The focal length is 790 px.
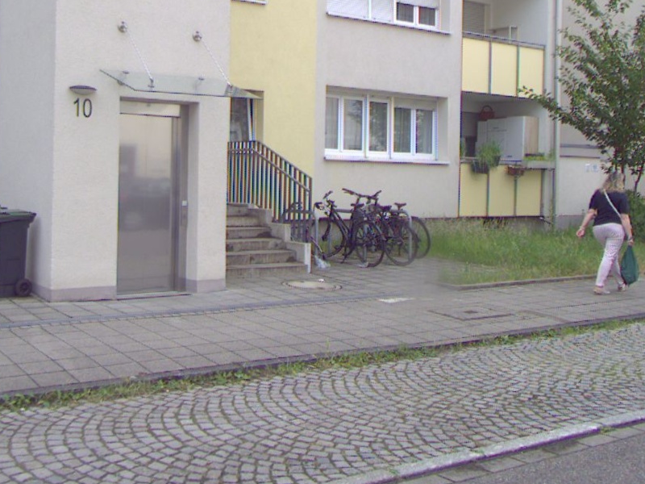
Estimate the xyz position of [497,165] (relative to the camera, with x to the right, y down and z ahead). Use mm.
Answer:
(4057, -1749, 19410)

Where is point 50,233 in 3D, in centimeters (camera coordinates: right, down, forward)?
(-300, -7, 847)

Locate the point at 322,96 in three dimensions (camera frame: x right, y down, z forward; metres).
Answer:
(-0.01, -2.92, 16.60)

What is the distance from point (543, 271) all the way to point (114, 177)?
21.8 feet

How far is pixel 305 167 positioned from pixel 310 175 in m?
0.19

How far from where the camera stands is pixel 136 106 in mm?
9309

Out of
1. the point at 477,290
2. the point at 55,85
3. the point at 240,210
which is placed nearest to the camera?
the point at 55,85

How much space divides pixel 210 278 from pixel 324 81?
23.8 feet

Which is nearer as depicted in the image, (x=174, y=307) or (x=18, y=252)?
(x=18, y=252)

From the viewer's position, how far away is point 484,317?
8.98m

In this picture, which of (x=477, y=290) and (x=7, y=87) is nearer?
(x=7, y=87)

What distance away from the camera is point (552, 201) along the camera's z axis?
20.7 metres

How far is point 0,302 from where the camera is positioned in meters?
7.99

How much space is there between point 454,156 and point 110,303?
11.7m

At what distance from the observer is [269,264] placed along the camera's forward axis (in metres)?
11.2

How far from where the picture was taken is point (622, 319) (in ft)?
32.0

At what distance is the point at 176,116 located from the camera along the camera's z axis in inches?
382

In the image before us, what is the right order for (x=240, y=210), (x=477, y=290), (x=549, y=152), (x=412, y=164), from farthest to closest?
(x=549, y=152), (x=412, y=164), (x=240, y=210), (x=477, y=290)

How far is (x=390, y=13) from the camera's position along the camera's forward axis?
56.8ft

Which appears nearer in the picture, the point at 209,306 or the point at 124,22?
the point at 124,22

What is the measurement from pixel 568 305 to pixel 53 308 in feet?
19.5

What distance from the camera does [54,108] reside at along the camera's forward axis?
27.5 feet

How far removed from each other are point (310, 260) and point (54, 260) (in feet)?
15.5
